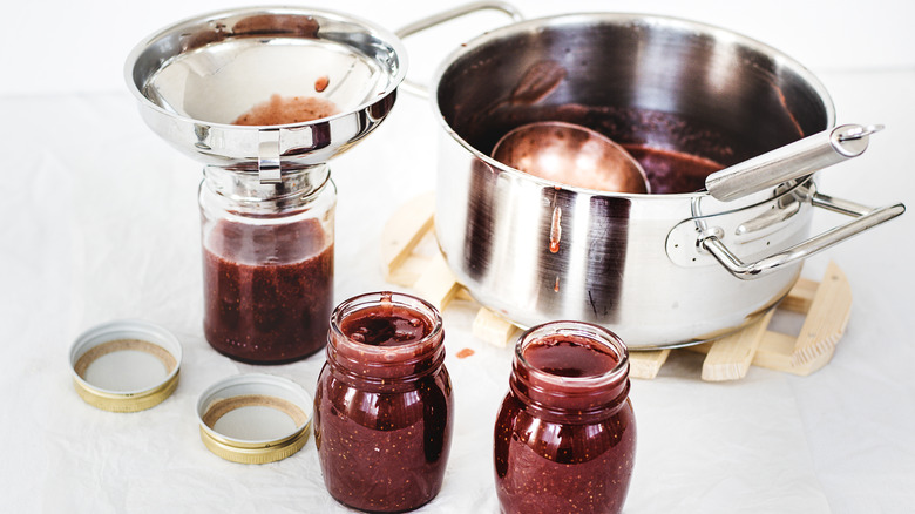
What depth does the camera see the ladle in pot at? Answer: 1114 millimeters
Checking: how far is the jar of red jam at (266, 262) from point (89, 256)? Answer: 181 millimeters
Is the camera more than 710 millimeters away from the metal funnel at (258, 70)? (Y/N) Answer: Y
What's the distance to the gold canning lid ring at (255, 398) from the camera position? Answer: 958 millimeters
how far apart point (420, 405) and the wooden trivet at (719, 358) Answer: 227 millimeters
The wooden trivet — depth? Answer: 997 millimeters
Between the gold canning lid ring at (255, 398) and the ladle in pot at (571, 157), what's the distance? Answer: 291 millimeters
